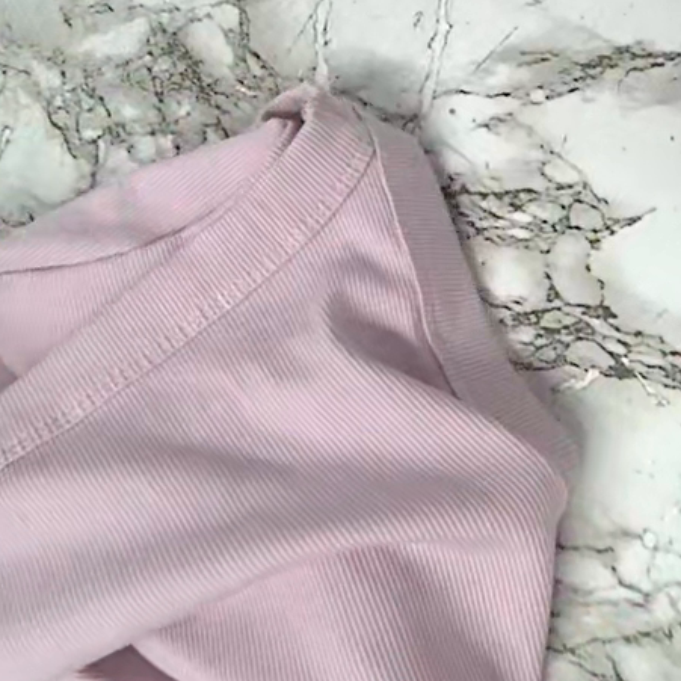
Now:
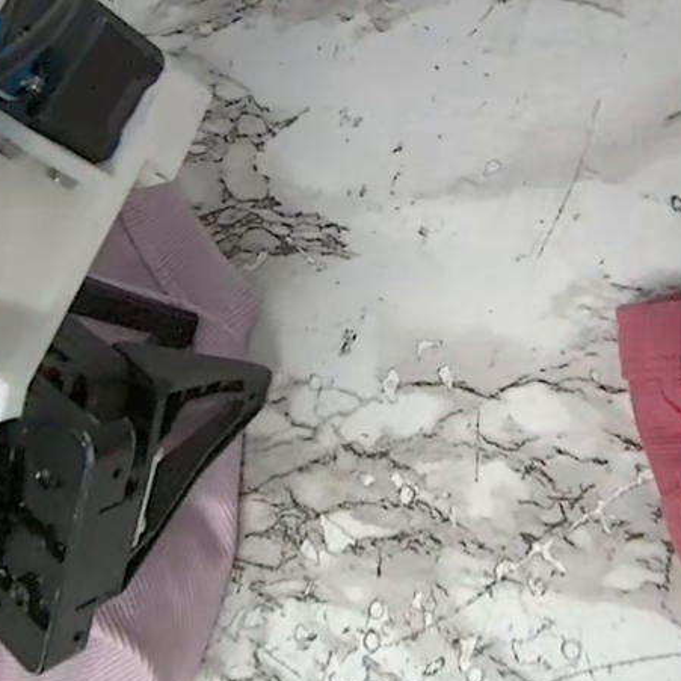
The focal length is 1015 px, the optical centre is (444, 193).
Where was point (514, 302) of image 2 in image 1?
out of view
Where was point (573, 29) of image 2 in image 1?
out of view
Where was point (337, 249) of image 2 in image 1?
out of view
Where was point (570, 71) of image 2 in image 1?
out of view
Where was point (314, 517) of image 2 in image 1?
out of view
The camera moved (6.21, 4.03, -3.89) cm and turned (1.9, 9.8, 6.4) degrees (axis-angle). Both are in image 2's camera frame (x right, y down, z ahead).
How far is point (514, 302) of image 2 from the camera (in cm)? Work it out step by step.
Match in image 1: out of view, so can't triangulate
Estimated depth ≈ 32.3 cm
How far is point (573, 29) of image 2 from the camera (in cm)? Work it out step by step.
Match in image 1: out of view, so can't triangulate
Estimated depth ≈ 34.9 cm
